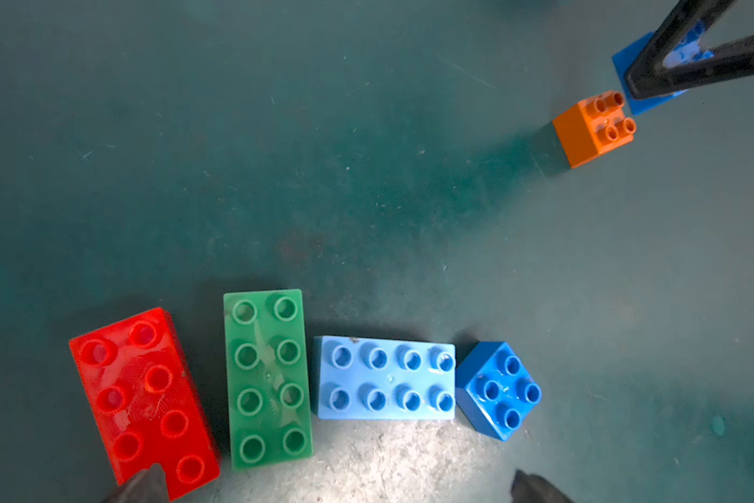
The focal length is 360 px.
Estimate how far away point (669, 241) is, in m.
0.237
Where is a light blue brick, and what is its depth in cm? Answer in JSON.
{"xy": [386, 377], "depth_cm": 15.3}
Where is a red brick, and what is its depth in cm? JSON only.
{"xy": [144, 400], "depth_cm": 12.9}
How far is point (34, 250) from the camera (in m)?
0.141
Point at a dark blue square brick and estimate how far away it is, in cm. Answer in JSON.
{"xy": [498, 389], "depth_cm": 16.3}
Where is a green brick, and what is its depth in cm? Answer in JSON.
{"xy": [267, 377], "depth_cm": 13.9}
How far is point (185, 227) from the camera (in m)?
0.157
